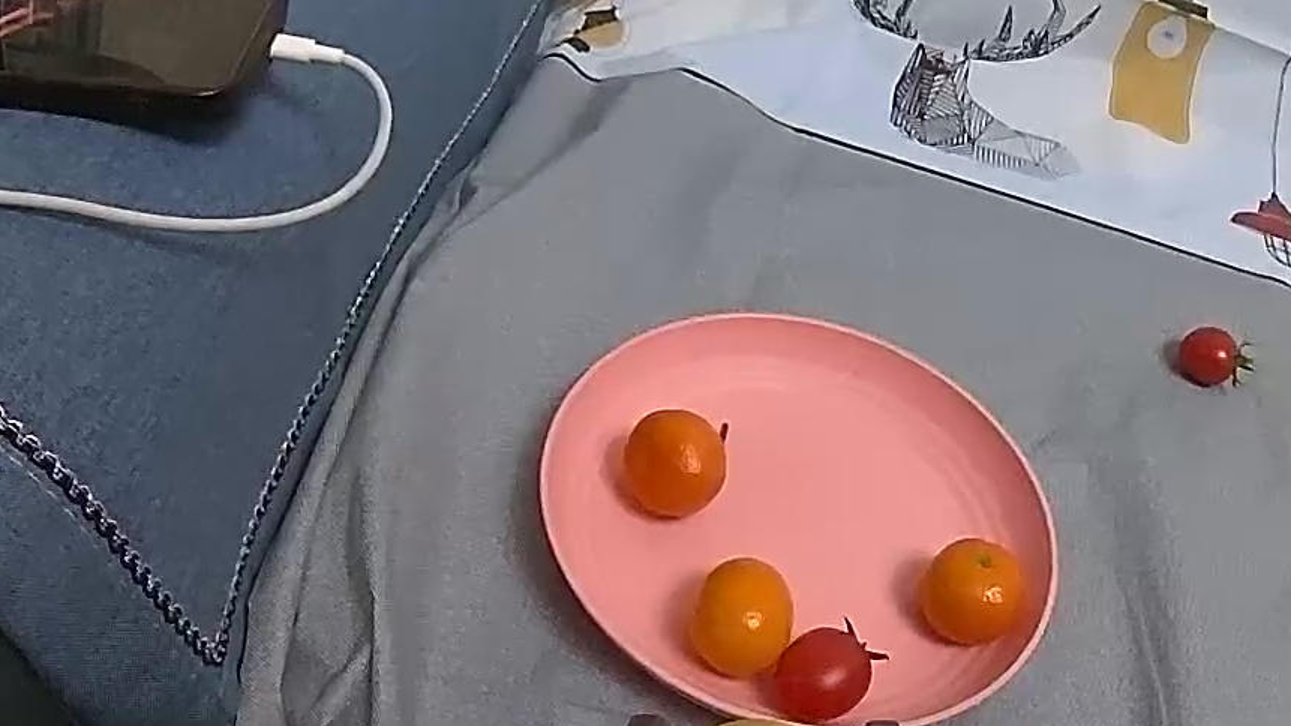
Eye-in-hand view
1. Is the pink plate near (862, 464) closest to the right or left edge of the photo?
Right.
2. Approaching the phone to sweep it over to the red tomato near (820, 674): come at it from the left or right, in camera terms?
Left.
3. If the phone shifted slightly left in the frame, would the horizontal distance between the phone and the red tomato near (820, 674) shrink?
No.
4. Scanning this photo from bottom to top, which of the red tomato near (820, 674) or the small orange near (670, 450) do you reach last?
The small orange.
